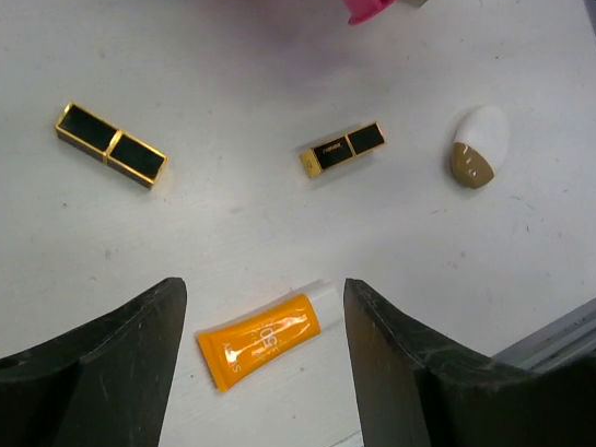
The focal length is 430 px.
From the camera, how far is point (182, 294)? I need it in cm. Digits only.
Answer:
14.4
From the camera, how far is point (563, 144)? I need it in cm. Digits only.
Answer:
52.5
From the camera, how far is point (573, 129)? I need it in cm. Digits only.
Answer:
53.6
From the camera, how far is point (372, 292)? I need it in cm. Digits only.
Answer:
12.7
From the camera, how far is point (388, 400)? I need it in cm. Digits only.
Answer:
8.9
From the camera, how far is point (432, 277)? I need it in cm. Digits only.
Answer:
41.6
